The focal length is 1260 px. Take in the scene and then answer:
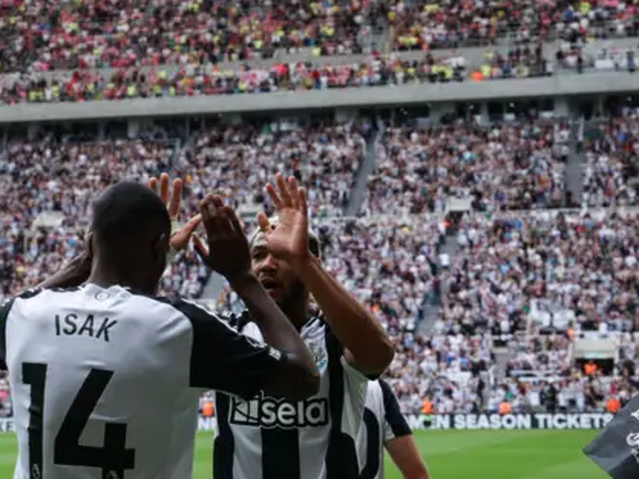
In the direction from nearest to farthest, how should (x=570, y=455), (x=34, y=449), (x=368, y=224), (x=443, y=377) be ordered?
1. (x=34, y=449)
2. (x=570, y=455)
3. (x=443, y=377)
4. (x=368, y=224)

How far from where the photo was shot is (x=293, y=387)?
3790 millimetres

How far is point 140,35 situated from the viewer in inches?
2330

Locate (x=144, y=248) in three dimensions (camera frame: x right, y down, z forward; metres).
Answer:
(-0.53, 0.03, 3.83)

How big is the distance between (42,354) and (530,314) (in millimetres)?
39962

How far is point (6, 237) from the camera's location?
51474 millimetres

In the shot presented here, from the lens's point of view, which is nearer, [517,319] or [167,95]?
[517,319]

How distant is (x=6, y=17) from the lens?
2431 inches

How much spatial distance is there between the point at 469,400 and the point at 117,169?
69.9ft

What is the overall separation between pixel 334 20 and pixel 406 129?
7.17 meters

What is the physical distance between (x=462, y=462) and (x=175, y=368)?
72.7ft

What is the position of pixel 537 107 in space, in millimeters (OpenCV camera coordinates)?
(9180, -5557, 53228)

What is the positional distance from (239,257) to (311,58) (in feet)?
174

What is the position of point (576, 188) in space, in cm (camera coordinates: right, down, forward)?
(995, -195, 4872)

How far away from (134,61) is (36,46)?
5605mm

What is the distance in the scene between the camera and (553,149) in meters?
50.6

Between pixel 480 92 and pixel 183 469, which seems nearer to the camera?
pixel 183 469

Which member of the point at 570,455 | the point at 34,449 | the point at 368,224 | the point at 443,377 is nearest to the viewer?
the point at 34,449

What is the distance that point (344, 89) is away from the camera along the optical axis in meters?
53.6

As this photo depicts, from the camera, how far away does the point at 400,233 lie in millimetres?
47696

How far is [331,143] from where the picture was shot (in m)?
53.9

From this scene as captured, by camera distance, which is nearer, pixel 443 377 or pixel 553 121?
pixel 443 377

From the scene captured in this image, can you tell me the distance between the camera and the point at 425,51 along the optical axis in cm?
5522
